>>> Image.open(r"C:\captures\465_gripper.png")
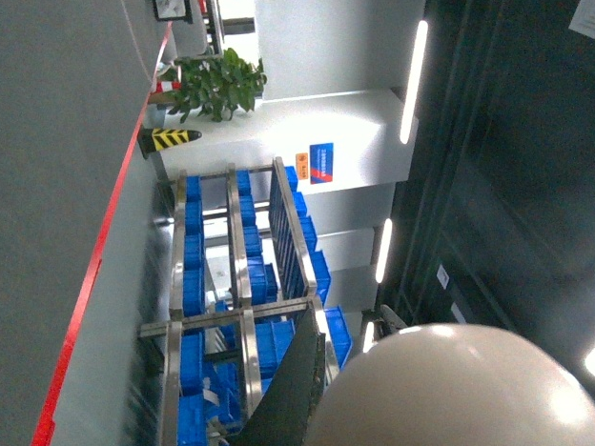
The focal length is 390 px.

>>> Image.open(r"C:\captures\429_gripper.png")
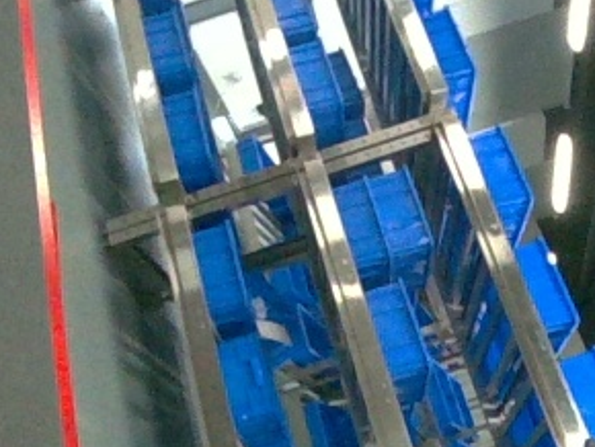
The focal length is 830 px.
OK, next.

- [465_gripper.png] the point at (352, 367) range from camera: 8 cm
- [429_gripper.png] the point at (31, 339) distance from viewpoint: 61 cm
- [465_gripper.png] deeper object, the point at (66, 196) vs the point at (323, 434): the point at (66, 196)
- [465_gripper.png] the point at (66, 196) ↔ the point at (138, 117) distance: 51 cm
